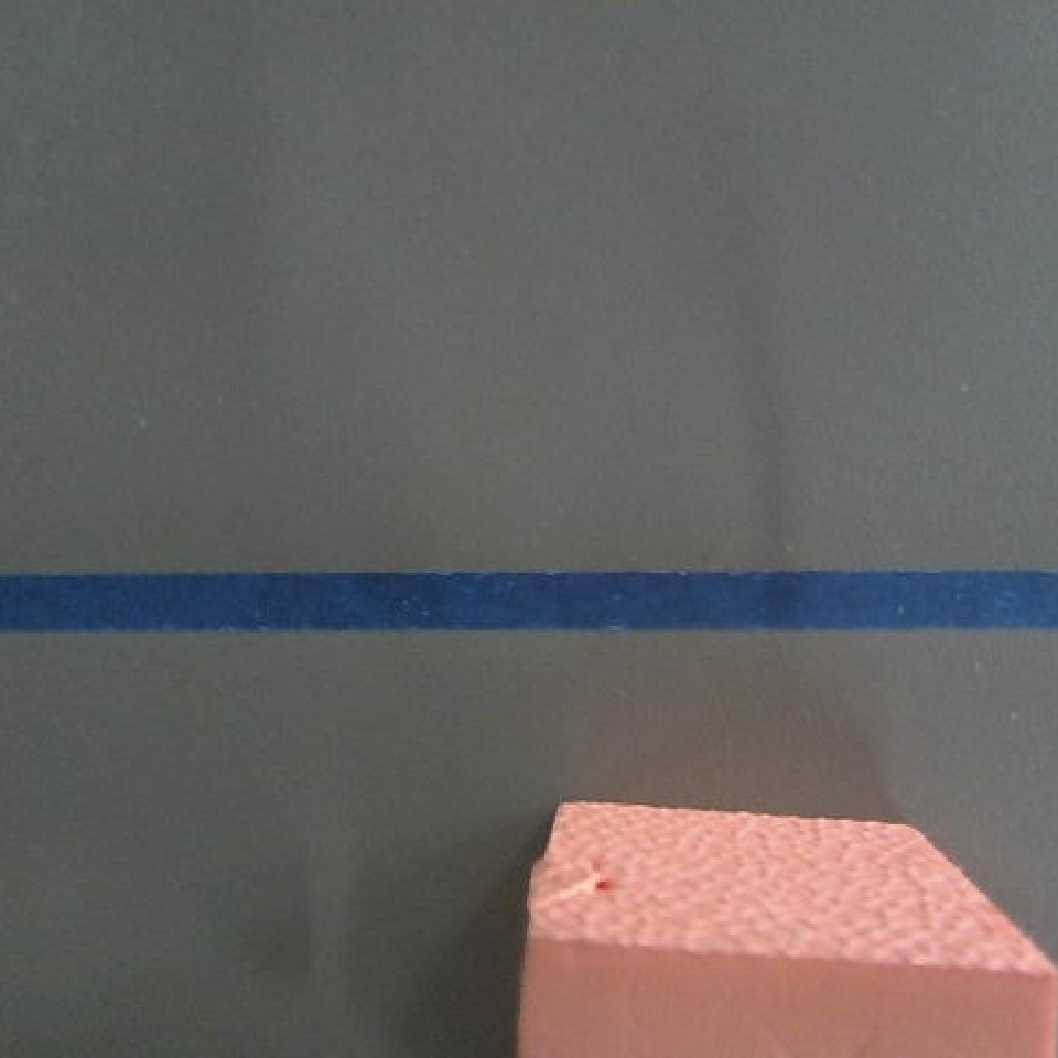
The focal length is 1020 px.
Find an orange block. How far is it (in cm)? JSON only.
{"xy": [691, 935], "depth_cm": 11.5}
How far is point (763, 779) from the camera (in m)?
0.172
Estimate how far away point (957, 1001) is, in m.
0.110
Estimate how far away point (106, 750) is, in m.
0.174
